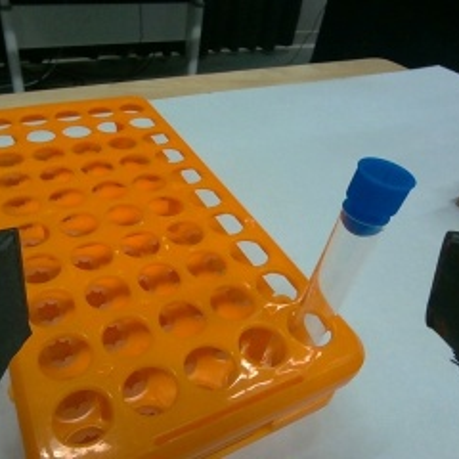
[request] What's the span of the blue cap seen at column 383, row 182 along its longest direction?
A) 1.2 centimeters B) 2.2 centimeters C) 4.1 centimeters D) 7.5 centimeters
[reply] B) 2.2 centimeters
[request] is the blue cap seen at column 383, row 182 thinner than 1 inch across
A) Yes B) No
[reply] A) Yes
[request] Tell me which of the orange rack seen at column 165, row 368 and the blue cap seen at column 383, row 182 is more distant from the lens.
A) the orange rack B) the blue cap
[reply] A) the orange rack
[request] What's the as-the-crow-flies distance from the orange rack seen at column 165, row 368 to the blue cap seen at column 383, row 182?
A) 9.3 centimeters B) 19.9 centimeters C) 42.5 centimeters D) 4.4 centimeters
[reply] A) 9.3 centimeters
